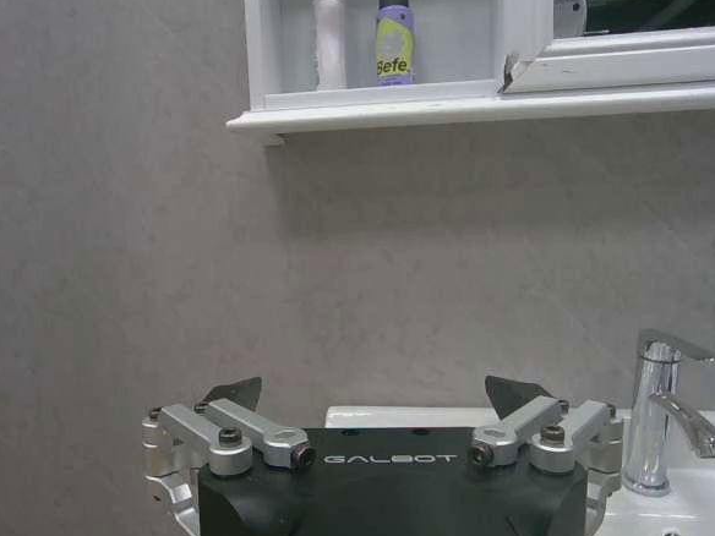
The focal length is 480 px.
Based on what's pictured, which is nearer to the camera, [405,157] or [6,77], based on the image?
[405,157]

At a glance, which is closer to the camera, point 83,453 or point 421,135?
point 421,135

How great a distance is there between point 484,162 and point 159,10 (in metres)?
0.481

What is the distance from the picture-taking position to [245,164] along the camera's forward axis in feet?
2.159

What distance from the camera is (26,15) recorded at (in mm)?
671

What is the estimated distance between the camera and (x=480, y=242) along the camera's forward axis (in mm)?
633

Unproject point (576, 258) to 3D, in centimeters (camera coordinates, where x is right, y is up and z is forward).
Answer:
(28.0, 1.2, 62.1)

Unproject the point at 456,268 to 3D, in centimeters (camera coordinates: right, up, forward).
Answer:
(13.0, -0.1, 64.1)

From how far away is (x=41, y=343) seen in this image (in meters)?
0.731

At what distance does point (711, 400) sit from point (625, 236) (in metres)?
0.244

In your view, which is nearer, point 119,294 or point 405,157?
point 405,157

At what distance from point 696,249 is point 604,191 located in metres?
0.134

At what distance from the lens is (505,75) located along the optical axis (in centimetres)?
49.7

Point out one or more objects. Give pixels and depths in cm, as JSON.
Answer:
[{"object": "purple bottle", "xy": [393, 34], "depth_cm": 54.5}]

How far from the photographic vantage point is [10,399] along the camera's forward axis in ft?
2.459

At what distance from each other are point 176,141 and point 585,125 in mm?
538

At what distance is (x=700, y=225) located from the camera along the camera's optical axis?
59.8 cm

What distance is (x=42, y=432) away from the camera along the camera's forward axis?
751 mm
